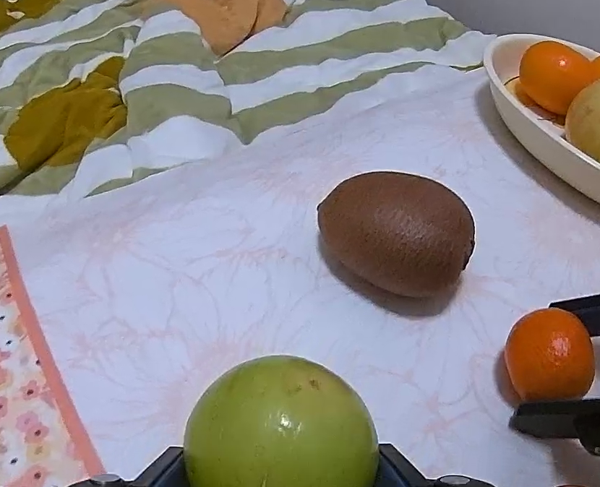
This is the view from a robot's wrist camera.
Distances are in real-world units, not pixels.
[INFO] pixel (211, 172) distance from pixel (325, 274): 9.0 cm
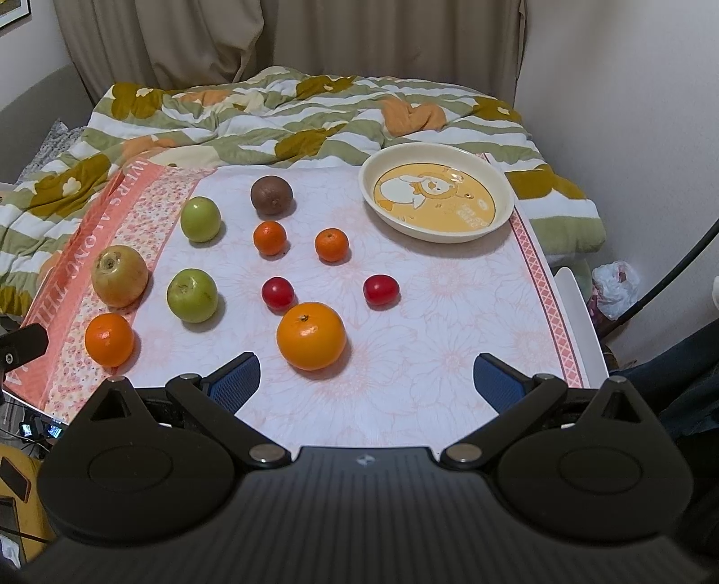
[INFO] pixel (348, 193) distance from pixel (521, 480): 42.4 cm
